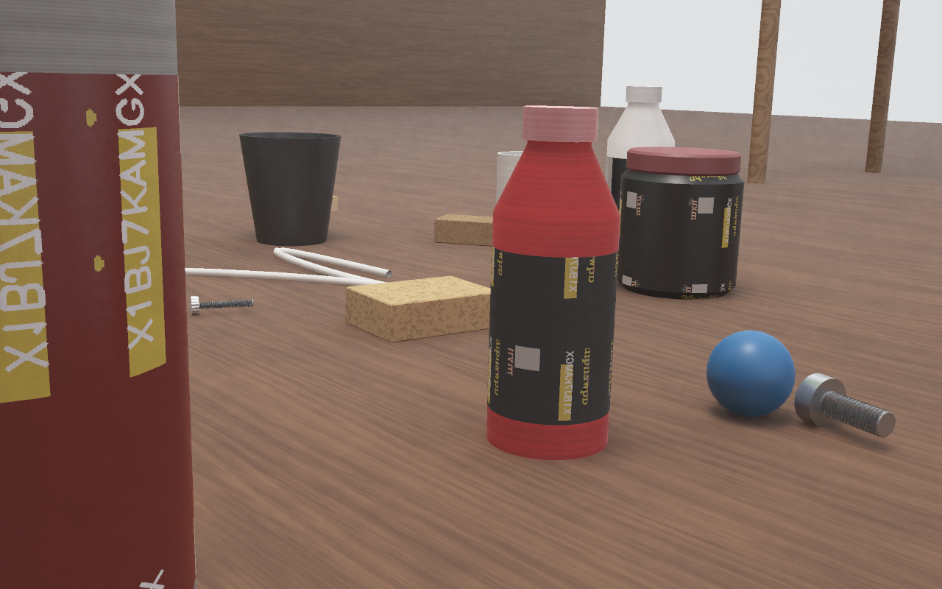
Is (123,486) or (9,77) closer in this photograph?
(9,77)

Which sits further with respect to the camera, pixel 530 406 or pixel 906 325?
pixel 906 325

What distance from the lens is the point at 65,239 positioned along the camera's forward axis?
173 mm

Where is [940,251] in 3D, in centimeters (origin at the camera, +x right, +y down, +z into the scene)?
(44.8, -4.1, 95.9)

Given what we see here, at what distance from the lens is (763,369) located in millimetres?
447

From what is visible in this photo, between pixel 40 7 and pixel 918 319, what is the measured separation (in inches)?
24.87

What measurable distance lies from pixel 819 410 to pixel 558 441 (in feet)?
0.426

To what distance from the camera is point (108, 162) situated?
0.178 m

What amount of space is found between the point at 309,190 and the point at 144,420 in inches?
27.83

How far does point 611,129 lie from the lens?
3170mm

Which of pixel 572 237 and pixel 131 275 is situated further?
pixel 572 237

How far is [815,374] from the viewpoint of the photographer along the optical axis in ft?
1.503

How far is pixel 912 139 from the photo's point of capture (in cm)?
304.9

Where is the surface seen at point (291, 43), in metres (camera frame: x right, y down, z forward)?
(-0.822, -1.145, 4.597)

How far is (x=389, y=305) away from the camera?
0.577m

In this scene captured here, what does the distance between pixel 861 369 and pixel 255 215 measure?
1.806 ft

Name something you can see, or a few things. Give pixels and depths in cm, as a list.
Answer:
- box [464,230]: 92.5 cm

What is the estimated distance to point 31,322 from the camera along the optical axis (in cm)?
17.2
